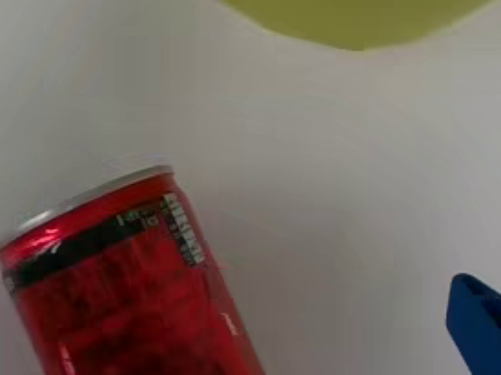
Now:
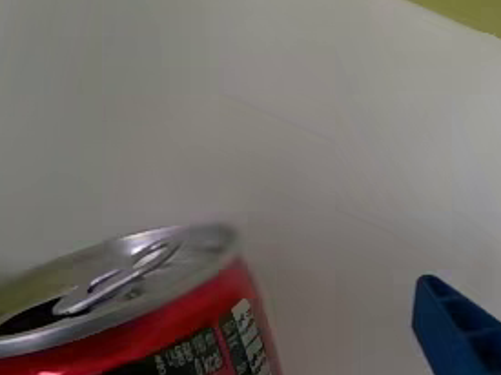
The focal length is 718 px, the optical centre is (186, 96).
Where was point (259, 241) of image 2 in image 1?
[203, 203]
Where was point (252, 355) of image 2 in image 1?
[180, 223]
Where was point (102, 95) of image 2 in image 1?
[84, 118]
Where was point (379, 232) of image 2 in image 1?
[288, 189]
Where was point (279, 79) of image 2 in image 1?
[201, 95]
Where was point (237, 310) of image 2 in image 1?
[168, 197]
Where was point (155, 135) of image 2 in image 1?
[122, 140]
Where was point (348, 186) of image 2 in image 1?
[260, 160]
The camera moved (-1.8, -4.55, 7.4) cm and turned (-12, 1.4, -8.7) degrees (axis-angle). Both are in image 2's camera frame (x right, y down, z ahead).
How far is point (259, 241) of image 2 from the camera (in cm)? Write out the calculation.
Match in image 1: (203, 203)
Lens distortion: small
Without the rotation = (203, 203) rotated by (12, -1.4, 8.7) degrees = (181, 52)
Shift in y = 52 - 241 = -189 px
Pixels from centre = 52 - 96 = -44 px
Depth = (focal length · move down - pixels from centre · move ahead) / shift = (718 · (-4.55) - (-44) · 7.4) / (-189) = (-3266.9 - (-325.6)) / (-189) = -2941.3 / (-189) = 15.6 cm
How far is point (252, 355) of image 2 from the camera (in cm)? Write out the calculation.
Match in image 1: (180, 223)
Lens distortion: small
Without the rotation = (180, 223) rotated by (12, -1.4, 8.7) degrees = (155, 68)
Shift in y = 68 - 355 = -287 px
Pixels from centre = 68 - 96 = -28 px
Depth = (focal length · move down - pixels from centre · move ahead) / shift = (718 · (-4.55) - (-28) · 7.4) / (-287) = (-3266.9 - (-207.2)) / (-287) = -3059.7 / (-287) = 10.7 cm
